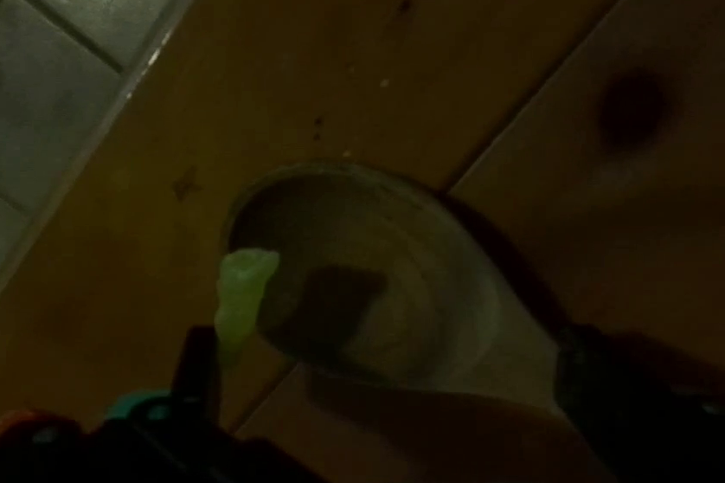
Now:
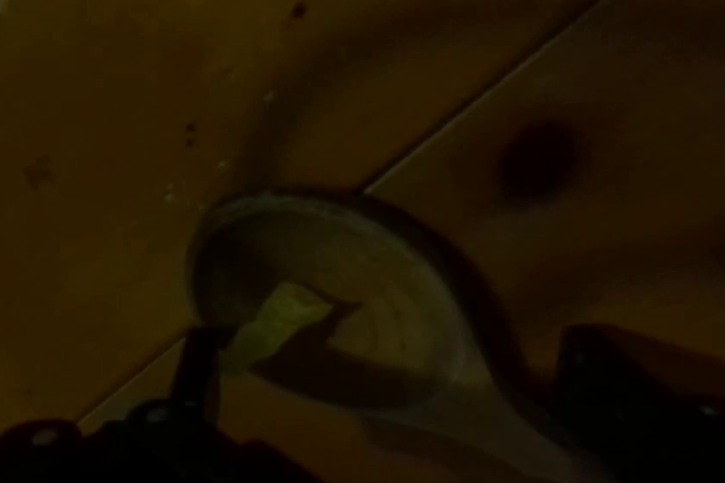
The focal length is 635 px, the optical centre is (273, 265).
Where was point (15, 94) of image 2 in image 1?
[168, 116]
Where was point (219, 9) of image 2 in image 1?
[338, 16]
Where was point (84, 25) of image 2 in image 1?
[228, 47]
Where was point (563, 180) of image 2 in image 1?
[659, 121]
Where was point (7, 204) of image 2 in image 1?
[155, 221]
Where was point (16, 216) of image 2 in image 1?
[163, 232]
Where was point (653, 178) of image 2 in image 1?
out of view
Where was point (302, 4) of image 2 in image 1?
[406, 1]
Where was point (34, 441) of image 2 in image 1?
on the gripper
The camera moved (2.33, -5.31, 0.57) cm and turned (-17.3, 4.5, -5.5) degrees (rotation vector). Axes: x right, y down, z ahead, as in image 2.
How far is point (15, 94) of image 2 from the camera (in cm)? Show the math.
In image 1: (168, 116)
Lens distortion: small
Without the rotation = (168, 116) rotated by (17.3, -4.5, 5.5) degrees = (125, -128)
Parallax in y = -128 - 94 = -222 px
Pixels from centre = -128 - 265 = -393 px
Depth = (focal length × move down - pixels from centre × move ahead) / parallax = (635 × (-5.31) - (-393) × 0.57) / (-222) = (-3371.85 - (-224.01)) / (-222) = -3147.84 / (-222) = 14.2 cm
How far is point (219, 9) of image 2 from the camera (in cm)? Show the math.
In image 1: (338, 16)
Lens distortion: small
Without the rotation = (338, 16) rotated by (17.3, -4.5, 5.5) degrees = (333, -234)
Parallax in y = -234 - 9 = -243 px
Pixels from centre = -234 - 265 = -499 px
Depth = (focal length × move down - pixels from centre × move ahead) / parallax = (635 × (-5.31) - (-499) × 0.57) / (-243) = (-3371.85 - (-284.43)) / (-243) = -3087.42 / (-243) = 12.7 cm
